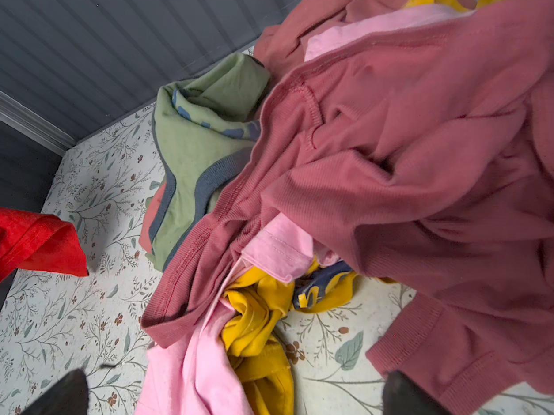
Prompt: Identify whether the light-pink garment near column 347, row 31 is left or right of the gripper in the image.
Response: right

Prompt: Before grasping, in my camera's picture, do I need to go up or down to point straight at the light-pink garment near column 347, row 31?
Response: up

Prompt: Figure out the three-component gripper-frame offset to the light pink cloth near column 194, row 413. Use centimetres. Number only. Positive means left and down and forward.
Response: 3.3, 15.4, 8.6

